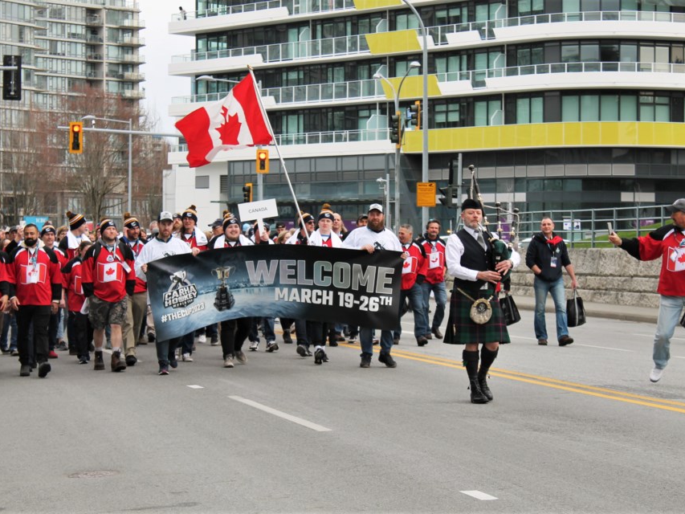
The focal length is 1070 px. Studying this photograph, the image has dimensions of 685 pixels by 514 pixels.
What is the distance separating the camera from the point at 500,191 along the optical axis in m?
60.0

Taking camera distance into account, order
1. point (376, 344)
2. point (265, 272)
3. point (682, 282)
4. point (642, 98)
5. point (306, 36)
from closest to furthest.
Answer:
point (682, 282) < point (265, 272) < point (376, 344) < point (642, 98) < point (306, 36)

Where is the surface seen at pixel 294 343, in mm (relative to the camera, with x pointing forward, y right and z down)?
(18158, -820, 1469)

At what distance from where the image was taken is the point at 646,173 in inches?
2280

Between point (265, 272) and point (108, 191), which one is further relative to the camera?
point (108, 191)

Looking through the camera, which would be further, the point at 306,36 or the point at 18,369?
the point at 306,36

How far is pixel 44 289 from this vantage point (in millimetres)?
13742

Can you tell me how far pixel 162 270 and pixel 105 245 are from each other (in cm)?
82

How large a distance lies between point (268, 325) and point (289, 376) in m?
3.28

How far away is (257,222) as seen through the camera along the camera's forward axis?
17.3 meters

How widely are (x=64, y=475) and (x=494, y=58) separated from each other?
55.5 meters

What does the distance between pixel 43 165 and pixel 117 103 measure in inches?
278

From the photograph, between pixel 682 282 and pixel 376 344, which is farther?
pixel 376 344

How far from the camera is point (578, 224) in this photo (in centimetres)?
3096

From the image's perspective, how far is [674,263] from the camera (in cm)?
1183

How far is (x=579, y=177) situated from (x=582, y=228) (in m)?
26.6

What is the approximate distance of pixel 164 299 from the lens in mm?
14200

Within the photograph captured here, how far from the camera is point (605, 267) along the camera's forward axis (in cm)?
2808

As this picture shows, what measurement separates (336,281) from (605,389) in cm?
402

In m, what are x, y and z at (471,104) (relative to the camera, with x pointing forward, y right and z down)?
(61.64, 7.47, -8.79)

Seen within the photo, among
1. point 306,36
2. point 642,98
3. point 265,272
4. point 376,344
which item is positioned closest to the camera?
point 265,272

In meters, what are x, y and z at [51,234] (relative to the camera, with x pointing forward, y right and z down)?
(15.76, -4.29, -0.33)

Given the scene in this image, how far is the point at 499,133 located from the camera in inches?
2359
